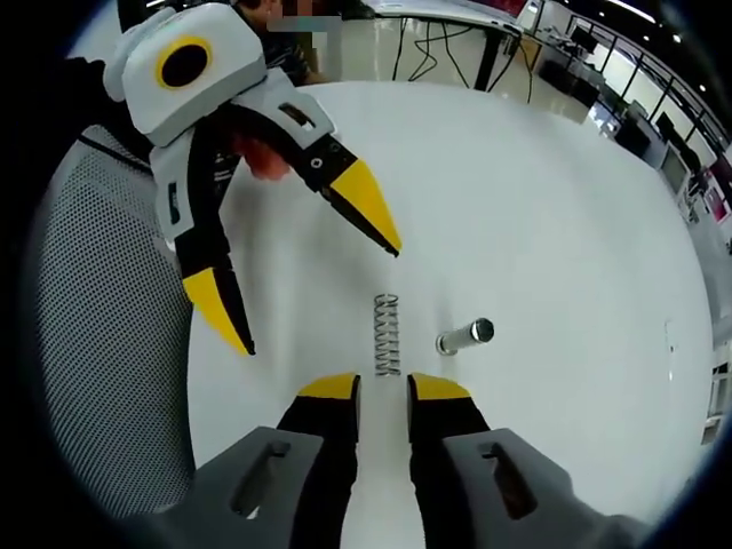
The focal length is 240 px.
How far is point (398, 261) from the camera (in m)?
0.177
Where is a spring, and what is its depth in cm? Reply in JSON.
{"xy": [387, 333], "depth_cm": 15.5}
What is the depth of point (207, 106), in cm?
8.1
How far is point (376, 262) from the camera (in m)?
0.177
